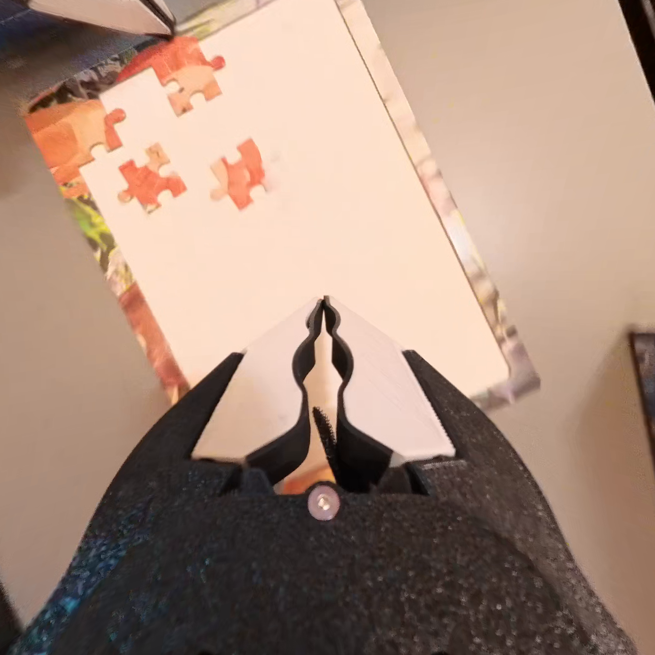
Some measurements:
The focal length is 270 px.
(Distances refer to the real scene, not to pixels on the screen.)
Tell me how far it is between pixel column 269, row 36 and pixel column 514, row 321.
About 231 millimeters.

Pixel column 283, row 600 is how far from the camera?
About 40 millimeters.

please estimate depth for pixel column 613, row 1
About 163 millimeters.

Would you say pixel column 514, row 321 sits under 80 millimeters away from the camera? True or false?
False.

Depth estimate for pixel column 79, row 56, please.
About 169 millimeters.

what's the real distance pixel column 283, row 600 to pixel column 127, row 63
About 267 millimeters.

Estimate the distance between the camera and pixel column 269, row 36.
About 167 millimeters.

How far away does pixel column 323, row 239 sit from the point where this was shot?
About 172 millimeters.

